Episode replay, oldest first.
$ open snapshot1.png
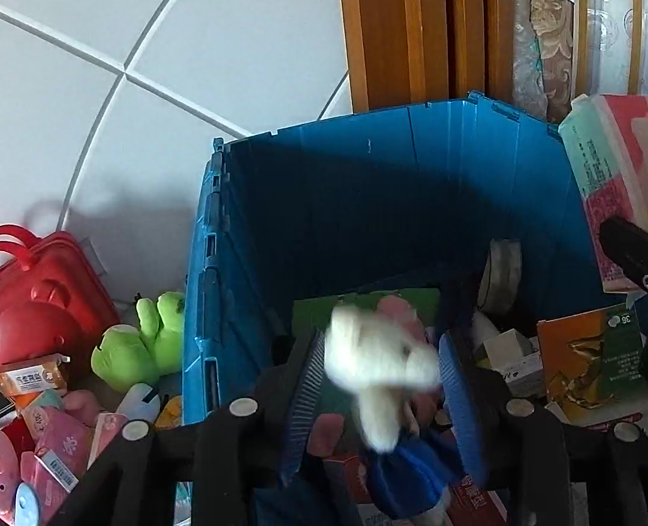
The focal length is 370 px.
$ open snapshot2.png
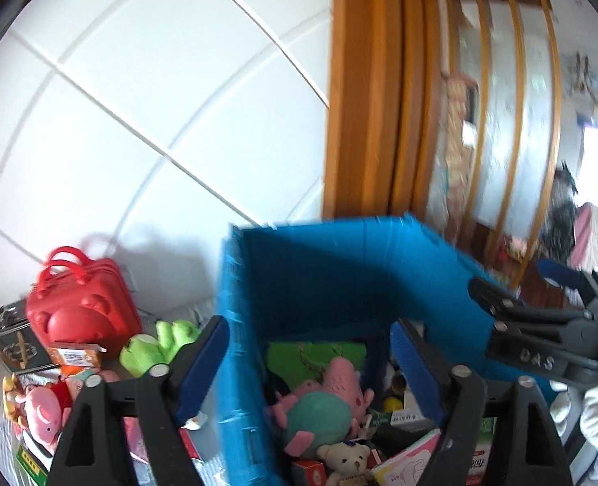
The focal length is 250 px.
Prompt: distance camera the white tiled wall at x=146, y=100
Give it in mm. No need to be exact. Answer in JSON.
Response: {"result_mm": 426}

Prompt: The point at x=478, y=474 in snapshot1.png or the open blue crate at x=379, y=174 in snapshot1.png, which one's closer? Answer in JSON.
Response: {"result": "point at x=478, y=474 in snapshot1.png"}

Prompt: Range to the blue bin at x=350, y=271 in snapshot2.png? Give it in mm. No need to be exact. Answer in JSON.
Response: {"result_mm": 558}

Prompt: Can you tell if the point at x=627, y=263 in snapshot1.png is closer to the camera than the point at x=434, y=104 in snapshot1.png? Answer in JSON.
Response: {"result": true}

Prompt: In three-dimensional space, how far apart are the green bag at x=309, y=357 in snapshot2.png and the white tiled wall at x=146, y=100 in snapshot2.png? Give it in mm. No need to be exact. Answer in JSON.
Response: {"result_mm": 665}

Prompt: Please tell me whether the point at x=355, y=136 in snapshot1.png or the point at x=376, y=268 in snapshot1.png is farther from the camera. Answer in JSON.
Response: {"result": "point at x=376, y=268 in snapshot1.png"}

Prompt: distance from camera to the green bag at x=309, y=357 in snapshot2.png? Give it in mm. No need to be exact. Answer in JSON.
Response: {"result_mm": 456}

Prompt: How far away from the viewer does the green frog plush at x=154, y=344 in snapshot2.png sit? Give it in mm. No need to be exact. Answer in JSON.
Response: {"result_mm": 411}

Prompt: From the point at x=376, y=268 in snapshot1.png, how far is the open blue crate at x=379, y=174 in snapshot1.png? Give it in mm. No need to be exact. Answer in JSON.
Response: {"result_mm": 165}

